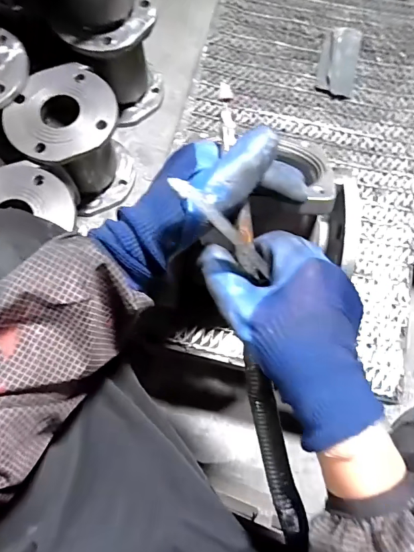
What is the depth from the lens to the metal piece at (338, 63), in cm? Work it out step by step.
Edge pixels: (346, 27), (332, 96)
Real span across the line of sight ≈ 11.9 cm
Span in the image = √((346 - 332)² + (96 - 27)²) = 70 px
Focal length ≈ 400 px
Depth = focal length · real span / span in the image = 400 · 11.9 / 70 = 68.0 cm
